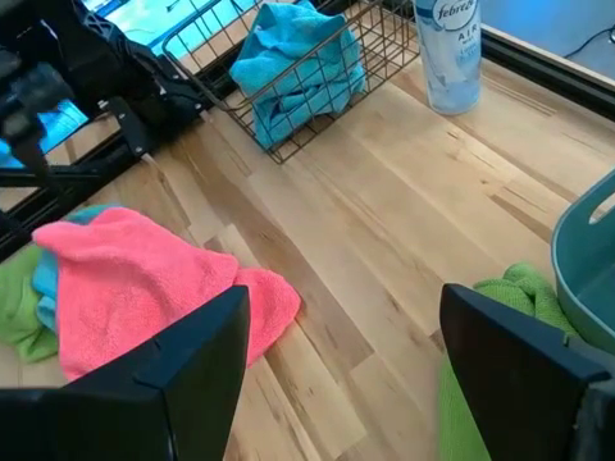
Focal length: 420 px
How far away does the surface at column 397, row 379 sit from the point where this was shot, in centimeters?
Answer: About 34.8 cm
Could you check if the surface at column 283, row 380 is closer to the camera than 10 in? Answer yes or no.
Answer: No
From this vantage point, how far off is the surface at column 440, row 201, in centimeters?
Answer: About 41.9 cm
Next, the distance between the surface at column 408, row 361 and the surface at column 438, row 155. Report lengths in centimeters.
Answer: About 22.2 cm
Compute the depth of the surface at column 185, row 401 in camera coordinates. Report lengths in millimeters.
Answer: About 64 mm
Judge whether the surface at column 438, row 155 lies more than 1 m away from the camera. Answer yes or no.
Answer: No
